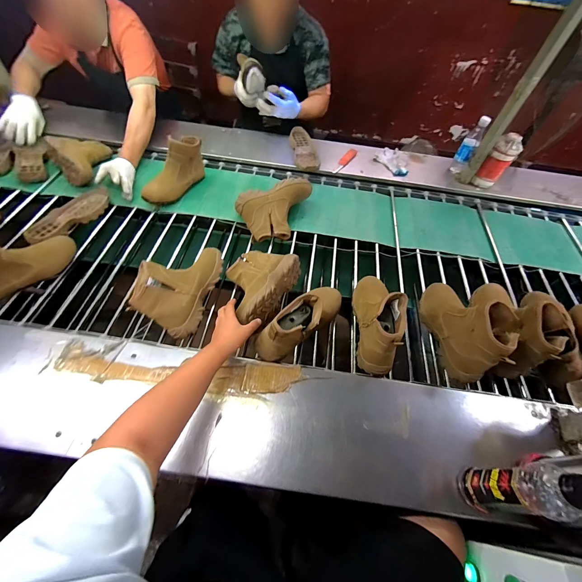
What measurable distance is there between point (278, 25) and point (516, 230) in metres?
1.26

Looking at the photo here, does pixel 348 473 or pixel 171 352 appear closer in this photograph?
pixel 348 473

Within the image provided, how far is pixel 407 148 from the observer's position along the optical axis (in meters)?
1.61

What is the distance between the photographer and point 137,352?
2.154ft

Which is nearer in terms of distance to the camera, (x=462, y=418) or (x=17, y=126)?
(x=462, y=418)

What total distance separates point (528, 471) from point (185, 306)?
0.72 m

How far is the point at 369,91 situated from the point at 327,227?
183.3 centimetres

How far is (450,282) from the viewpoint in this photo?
35.46 inches

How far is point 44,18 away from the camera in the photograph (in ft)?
3.34

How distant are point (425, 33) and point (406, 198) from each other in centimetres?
160.4

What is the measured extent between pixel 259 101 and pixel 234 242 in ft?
1.94

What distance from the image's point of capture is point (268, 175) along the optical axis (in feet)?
3.74

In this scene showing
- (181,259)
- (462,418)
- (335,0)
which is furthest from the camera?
(335,0)

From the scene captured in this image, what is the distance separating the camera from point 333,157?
1.18m

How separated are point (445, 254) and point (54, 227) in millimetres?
1262

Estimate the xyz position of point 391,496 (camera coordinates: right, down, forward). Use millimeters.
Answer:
(194, 395, 543)

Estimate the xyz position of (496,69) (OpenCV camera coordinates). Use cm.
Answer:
(142.6, -153.6, 195.4)

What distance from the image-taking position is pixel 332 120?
231.3cm

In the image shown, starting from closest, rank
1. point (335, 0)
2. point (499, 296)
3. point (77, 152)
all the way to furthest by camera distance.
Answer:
point (499, 296) < point (77, 152) < point (335, 0)

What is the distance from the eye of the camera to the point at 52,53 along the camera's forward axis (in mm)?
1111

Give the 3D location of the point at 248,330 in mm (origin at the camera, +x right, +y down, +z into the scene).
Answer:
(-92, 86, 610)

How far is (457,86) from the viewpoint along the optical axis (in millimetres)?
2073
